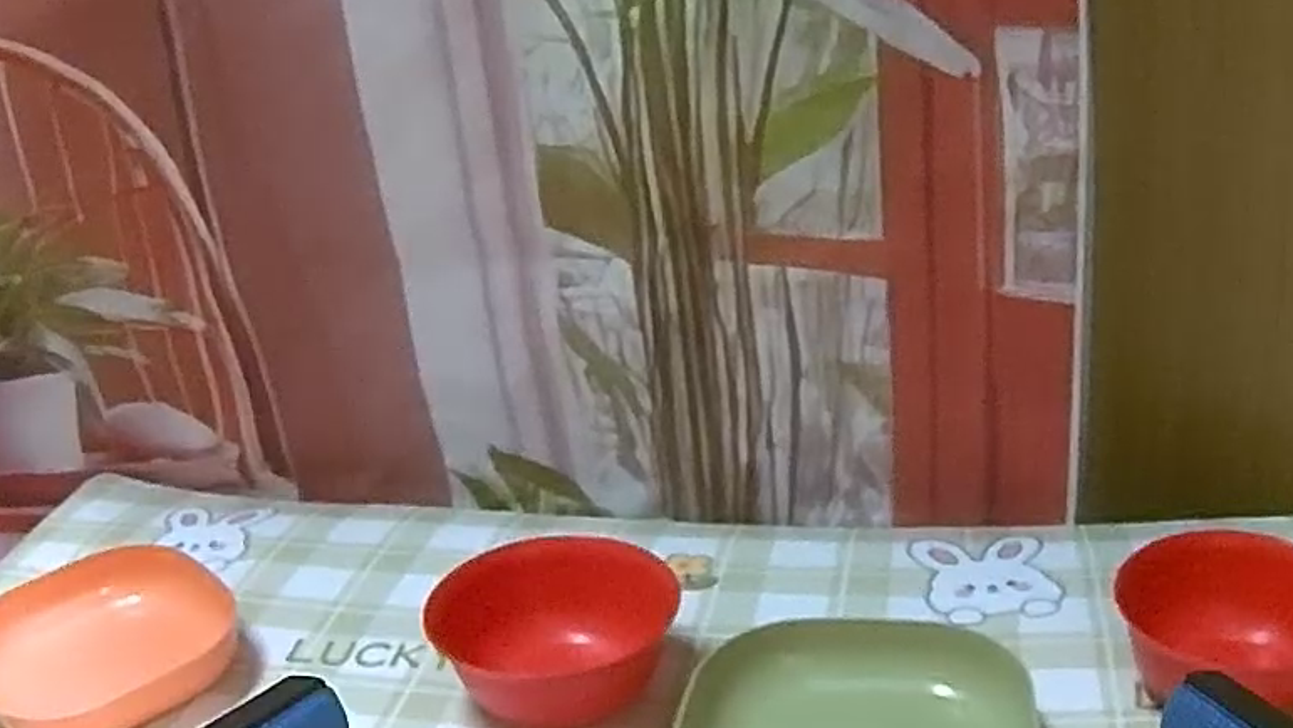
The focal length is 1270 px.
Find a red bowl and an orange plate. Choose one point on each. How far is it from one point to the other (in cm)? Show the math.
Red bowl: at (555, 629), depth ≈ 58.5 cm
Orange plate: at (99, 644), depth ≈ 59.1 cm
Gap across the image ≈ 25.1 cm
Depth gap = 59.1 − 58.5 = 0.6 cm
Total distance = √(gap across the image² + depth gap²) = √(25.1² + 0.6²) = 25.1 cm
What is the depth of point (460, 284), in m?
0.704
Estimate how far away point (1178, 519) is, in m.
0.739
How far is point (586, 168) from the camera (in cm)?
66.1
